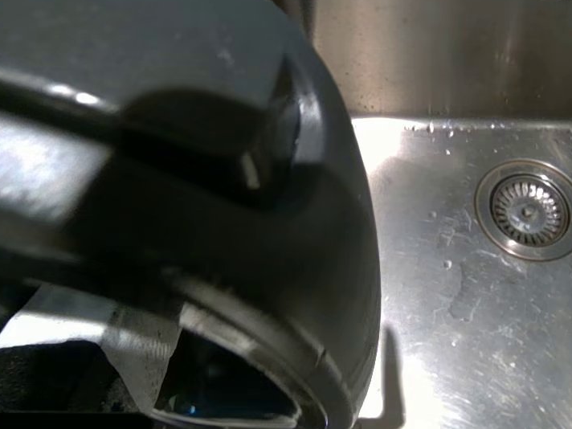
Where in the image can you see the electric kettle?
(115, 59)

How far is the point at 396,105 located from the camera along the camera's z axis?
52.9 cm

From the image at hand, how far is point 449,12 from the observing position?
0.42 m

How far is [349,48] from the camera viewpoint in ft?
1.52

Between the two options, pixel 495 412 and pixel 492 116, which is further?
pixel 492 116

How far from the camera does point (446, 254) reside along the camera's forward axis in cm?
49.4

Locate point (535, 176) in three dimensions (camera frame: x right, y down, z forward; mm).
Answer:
(264, -40, 519)

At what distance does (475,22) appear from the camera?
426 millimetres

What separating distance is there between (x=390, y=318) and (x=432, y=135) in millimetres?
205

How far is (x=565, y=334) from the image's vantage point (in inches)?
17.69

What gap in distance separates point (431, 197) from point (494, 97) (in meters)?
0.12

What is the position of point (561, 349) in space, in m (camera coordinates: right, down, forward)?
(0.249, 0.123, 0.444)

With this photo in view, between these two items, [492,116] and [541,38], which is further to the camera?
[492,116]

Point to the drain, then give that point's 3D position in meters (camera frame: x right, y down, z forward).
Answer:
(531, 209), at (0.252, -0.005, 0.506)

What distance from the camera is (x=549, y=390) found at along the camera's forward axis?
0.43m

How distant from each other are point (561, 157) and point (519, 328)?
0.20 m

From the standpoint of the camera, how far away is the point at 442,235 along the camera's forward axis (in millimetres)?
502

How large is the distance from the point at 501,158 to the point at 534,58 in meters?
0.11
